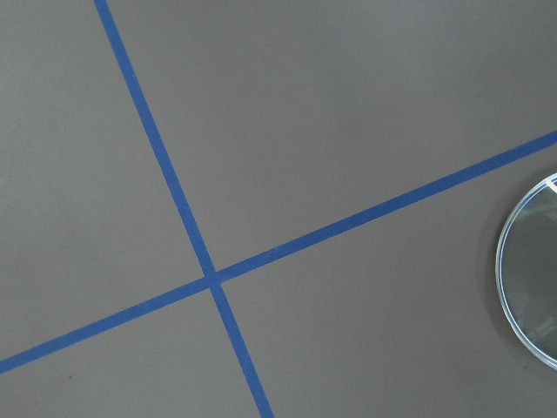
### How far is the blue tape cross seen at (209, 277) located from the surface at (300, 138)? [meters]
0.139

### For this image, determine the depth of the blue tape cross seen at (209, 277). [meters]
0.336

### How far is the surface at (300, 138) from me, looking through this camera? [meters]
0.339

